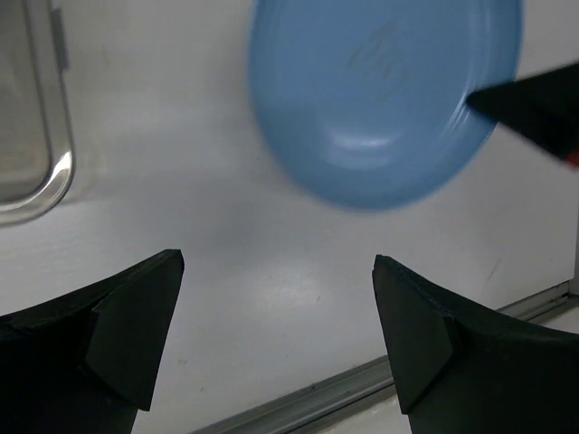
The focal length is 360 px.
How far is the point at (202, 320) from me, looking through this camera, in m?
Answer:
0.361m
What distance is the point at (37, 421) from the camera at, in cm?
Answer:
7.1cm
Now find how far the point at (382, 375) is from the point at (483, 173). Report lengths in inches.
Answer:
12.6in
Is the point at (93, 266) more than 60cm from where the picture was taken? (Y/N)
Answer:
N
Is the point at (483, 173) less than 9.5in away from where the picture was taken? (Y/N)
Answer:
N
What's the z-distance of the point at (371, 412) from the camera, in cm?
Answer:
47.3cm
